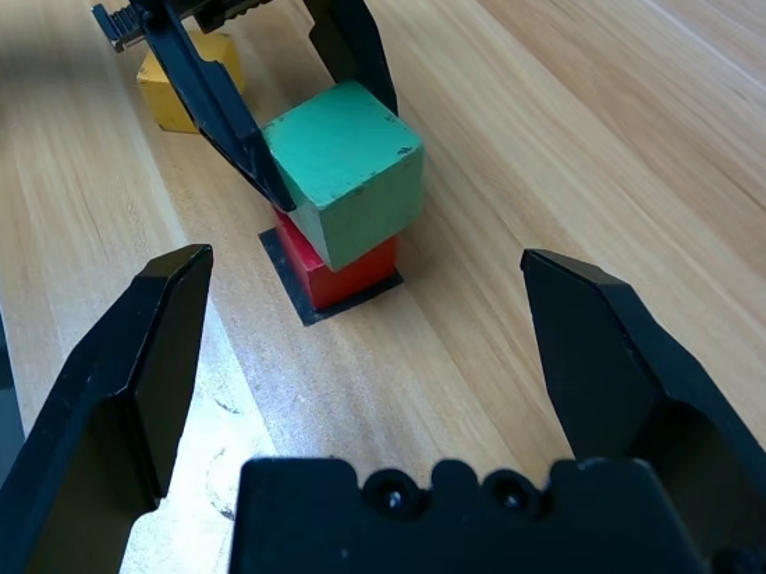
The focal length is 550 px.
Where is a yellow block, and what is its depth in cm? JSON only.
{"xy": [215, 45], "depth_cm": 28.0}
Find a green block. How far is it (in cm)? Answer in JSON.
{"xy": [348, 159], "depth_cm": 17.6}
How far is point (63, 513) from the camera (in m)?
0.07
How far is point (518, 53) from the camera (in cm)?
31.6
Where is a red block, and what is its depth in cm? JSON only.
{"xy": [326, 287], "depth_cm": 23.1}
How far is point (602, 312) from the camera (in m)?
0.10
